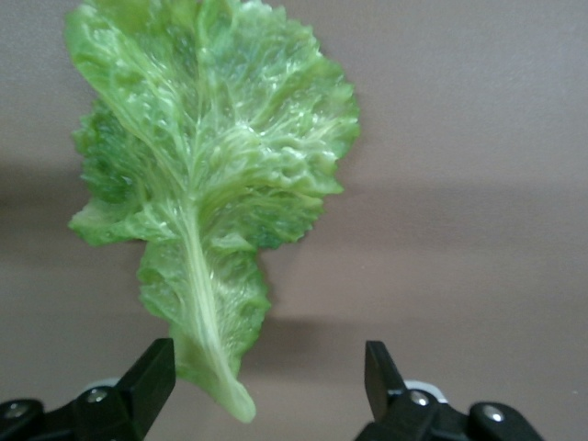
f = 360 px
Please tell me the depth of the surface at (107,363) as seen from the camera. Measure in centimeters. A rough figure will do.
About 19 cm.

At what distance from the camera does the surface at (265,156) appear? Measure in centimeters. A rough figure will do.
About 14 cm.

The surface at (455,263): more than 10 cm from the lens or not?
Yes.

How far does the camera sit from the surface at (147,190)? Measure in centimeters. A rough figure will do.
About 15 cm.

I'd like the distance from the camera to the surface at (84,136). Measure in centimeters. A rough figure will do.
About 15 cm.

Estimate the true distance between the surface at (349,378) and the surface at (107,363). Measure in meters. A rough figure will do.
About 0.13 m.

